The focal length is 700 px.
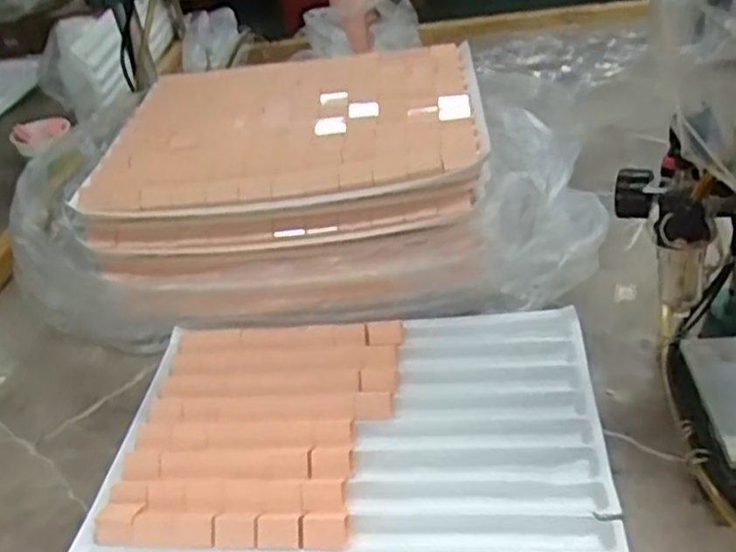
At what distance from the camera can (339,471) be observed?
53.3 centimetres

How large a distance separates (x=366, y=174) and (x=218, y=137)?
0.185m

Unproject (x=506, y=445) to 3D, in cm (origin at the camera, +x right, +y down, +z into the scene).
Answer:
(10.8, 13.3, 54.7)

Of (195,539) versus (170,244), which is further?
(170,244)

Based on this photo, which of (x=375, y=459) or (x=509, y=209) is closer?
(x=375, y=459)

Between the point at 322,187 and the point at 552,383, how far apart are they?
25.7 centimetres

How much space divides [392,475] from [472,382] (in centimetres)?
11.6

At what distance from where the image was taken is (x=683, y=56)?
1.277 ft

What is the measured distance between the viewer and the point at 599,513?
490 millimetres

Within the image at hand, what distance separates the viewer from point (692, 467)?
0.496m

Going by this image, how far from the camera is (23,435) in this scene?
64.0 cm

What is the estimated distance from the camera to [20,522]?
0.555 meters

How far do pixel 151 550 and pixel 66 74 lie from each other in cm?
87.5

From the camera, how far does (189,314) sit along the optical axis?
2.280ft

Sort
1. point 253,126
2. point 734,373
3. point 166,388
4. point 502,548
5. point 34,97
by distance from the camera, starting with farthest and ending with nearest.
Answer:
point 34,97 → point 253,126 → point 166,388 → point 734,373 → point 502,548

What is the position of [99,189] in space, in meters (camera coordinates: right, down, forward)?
(-0.249, -0.080, 0.649)

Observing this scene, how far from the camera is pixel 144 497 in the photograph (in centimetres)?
53.8

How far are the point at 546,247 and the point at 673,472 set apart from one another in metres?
0.243

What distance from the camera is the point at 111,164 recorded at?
2.209 feet

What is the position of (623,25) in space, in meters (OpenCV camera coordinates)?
(0.391, -0.383, 1.070)

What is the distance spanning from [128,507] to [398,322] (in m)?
0.279

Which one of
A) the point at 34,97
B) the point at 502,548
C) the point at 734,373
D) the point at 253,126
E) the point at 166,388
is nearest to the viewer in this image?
the point at 502,548

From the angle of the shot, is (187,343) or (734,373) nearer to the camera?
(734,373)
